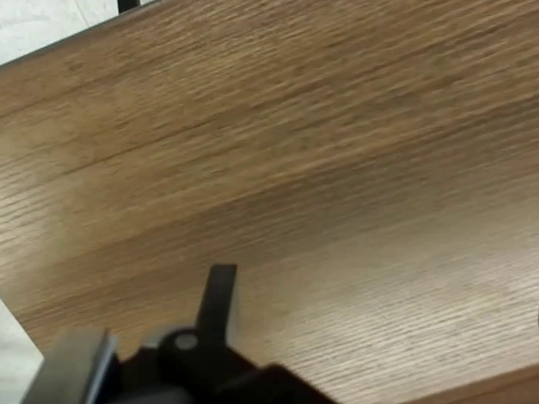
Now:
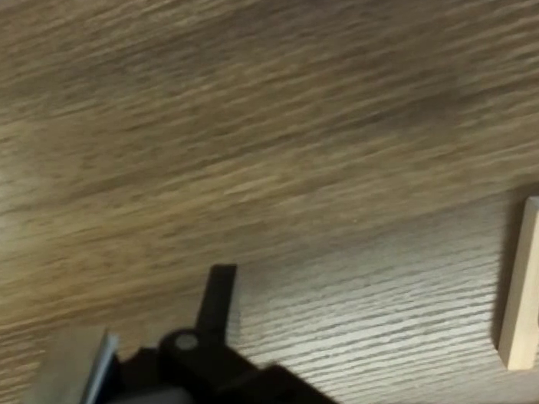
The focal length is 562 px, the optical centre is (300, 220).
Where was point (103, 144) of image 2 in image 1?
[310, 58]
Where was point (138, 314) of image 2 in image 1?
[320, 187]
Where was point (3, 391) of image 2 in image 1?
[219, 253]
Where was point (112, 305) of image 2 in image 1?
[303, 180]
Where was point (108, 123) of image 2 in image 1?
[315, 43]
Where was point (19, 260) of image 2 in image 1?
[244, 148]
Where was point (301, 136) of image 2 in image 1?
[442, 46]
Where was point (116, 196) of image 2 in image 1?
[314, 96]
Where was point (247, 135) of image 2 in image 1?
[405, 47]
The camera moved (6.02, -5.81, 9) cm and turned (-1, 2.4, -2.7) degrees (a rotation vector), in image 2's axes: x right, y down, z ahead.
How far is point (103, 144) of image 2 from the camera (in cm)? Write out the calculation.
Match in image 1: (310, 58)
Lens distortion: small
With the camera's turn undone = (310, 58) rotated by (1, -2.4, 2.7) degrees = (294, 47)
Shift in x = 294 - 103 = 191 px
Pixels from centre = 294 - 300 = -6 px
Depth = (focal length * move right - pixels from centre * move ahead) / shift = (562 * 6.02 - (-6) * 9) / 191 = (3383.24 - (-54)) / 191 = 3437.24 / 191 = 18.0 cm
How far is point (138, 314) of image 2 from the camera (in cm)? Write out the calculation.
Match in image 1: (320, 187)
Lens distortion: small
With the camera's turn undone = (320, 187) rotated by (1, -2.4, 2.7) degrees = (298, 178)
Shift in x = 298 - 138 = 160 px
Pixels from centre = 298 - 300 = -2 px
Depth = (focal length * move right - pixels from centre * move ahead) / shift = (562 * 6.02 - (-2) * 9) / 160 = (3383.24 - (-18)) / 160 = 3401.24 / 160 = 21.3 cm
